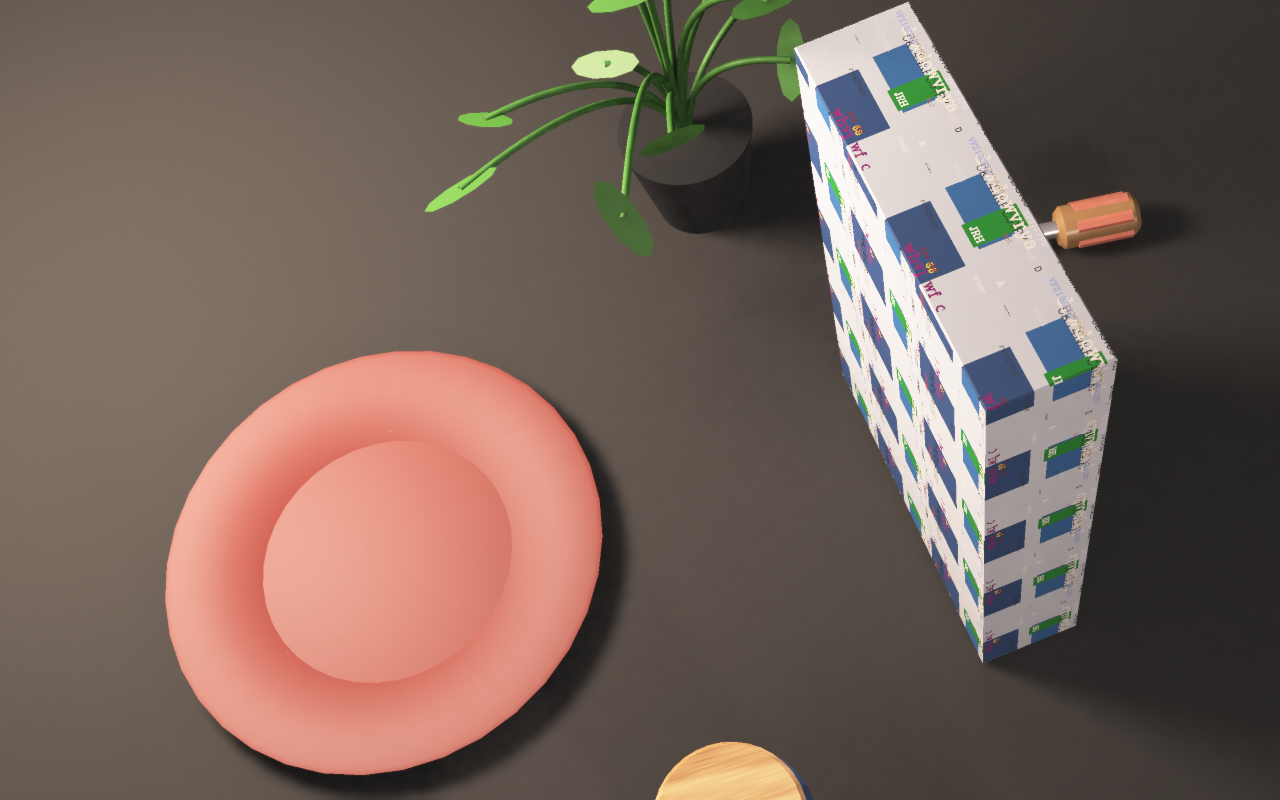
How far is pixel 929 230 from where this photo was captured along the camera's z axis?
2.195ft

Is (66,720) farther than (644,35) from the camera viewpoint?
No

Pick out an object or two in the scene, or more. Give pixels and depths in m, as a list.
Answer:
- screwdriver (1094,220): 0.973 m

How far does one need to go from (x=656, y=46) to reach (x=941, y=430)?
303mm

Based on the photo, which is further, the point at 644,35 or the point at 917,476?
the point at 644,35

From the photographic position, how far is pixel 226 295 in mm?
1088

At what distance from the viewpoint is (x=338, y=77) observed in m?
1.15

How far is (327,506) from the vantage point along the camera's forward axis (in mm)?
1002

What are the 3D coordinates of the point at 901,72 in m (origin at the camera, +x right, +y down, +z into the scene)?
(0.108, -0.136, 0.705)

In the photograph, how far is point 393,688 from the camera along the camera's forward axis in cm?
94.2

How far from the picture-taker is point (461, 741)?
911mm

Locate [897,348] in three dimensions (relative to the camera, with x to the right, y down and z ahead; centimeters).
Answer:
(11.6, -2.3, 76.6)

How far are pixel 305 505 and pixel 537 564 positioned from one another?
0.15m

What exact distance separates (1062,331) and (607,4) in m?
0.24

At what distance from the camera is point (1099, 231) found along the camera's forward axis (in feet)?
3.20

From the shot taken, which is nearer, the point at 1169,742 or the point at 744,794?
the point at 744,794

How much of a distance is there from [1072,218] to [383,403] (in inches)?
16.46

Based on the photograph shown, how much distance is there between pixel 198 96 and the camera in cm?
116.7
